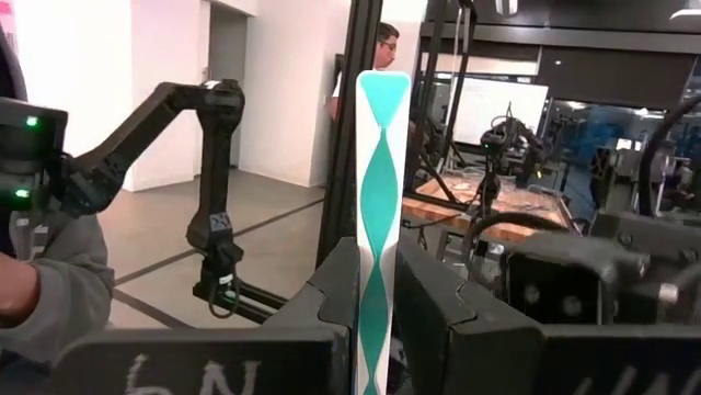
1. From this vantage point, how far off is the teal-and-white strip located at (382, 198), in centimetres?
9
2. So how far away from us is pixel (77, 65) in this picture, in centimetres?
308
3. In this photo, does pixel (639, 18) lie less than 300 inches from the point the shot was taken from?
yes
